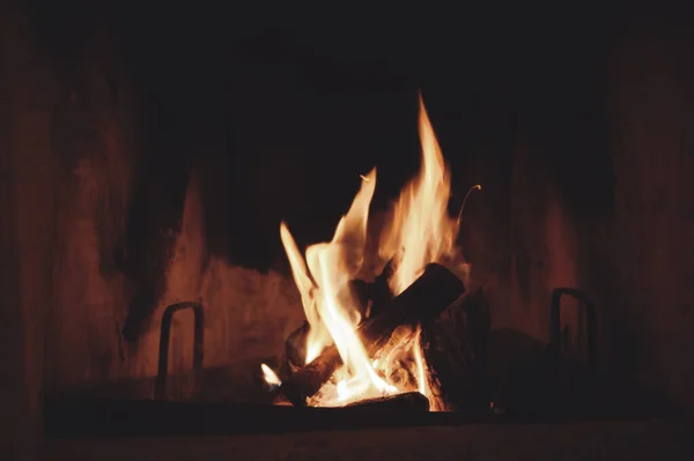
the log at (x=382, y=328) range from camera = 138 cm.
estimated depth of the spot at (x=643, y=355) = 135 cm.
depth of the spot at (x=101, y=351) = 138 cm.
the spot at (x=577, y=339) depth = 151 cm.
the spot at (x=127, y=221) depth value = 142 cm.
